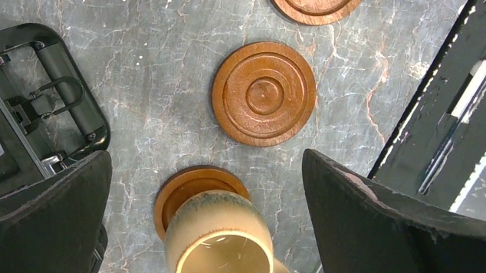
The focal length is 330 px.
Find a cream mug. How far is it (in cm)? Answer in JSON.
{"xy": [223, 264], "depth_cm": 33.8}
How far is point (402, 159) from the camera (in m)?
0.387
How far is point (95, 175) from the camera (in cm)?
12.8
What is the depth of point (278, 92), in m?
0.345
